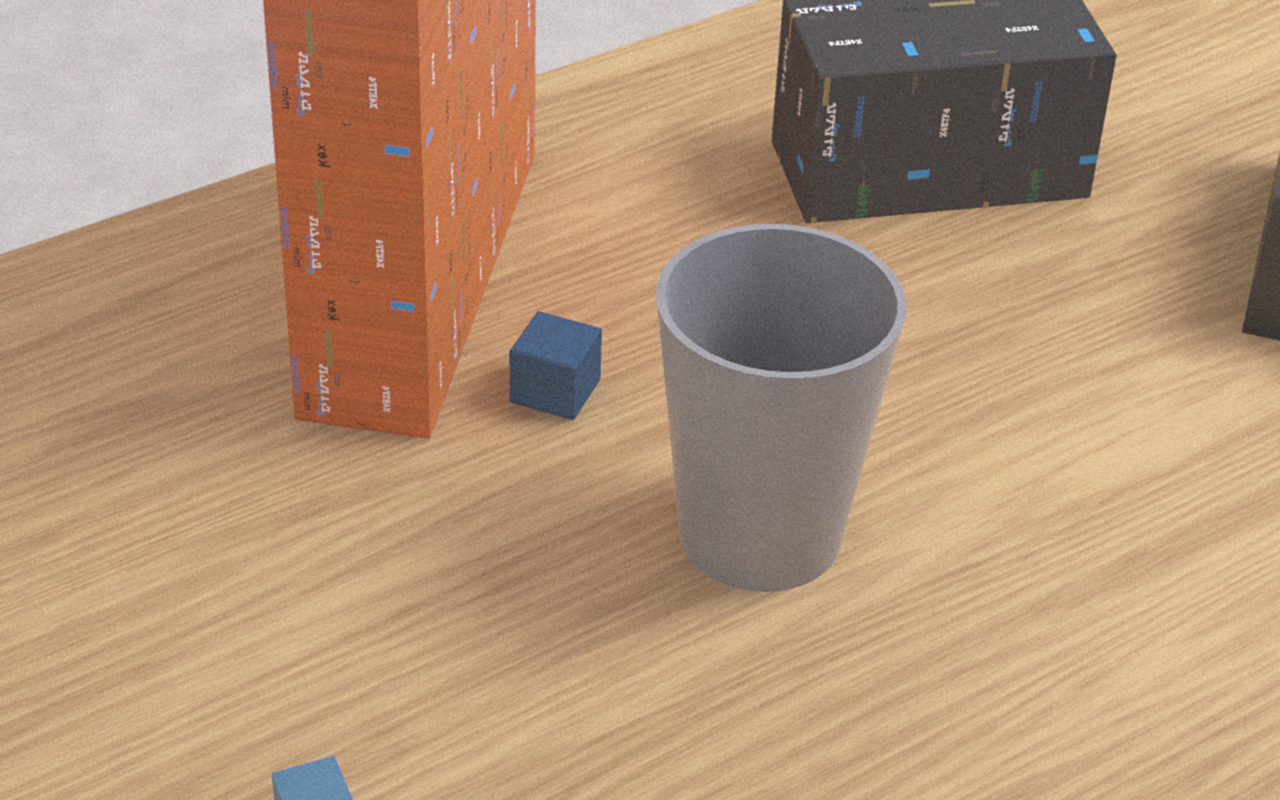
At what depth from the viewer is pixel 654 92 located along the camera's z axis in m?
1.11

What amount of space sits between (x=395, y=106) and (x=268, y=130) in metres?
1.88

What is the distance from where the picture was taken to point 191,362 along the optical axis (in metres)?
0.95

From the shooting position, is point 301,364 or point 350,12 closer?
point 350,12

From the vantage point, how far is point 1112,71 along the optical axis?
101.4 centimetres

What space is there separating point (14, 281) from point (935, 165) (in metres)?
0.38

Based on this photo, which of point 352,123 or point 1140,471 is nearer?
point 352,123

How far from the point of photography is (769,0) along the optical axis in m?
1.17

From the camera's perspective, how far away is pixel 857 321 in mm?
850

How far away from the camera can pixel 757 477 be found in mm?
822

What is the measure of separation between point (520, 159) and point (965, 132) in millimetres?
186

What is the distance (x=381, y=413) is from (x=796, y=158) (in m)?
0.23

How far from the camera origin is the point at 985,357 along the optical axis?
3.183 ft

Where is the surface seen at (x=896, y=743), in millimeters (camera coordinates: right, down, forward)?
(85, 114, 813)

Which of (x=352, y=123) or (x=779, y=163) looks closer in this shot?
(x=352, y=123)

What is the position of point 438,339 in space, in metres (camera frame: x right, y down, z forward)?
(-0.075, -0.022, 0.910)

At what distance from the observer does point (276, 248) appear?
1009 mm
